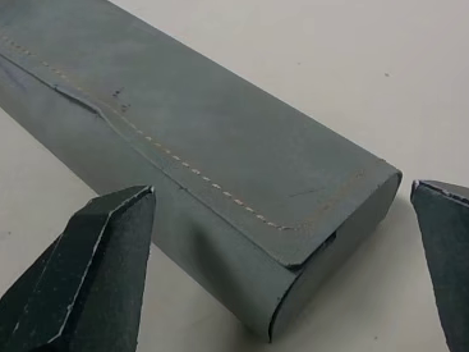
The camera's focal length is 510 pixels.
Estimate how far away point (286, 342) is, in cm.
11.8
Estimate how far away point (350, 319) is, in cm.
12.1
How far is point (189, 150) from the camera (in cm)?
12.7
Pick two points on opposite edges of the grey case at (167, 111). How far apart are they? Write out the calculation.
Real span ≈ 5.2 cm
Endpoints: (97, 191), (212, 62)
Span in pixels = √((212 - 97)² + (191 - 62)²) = 173 px
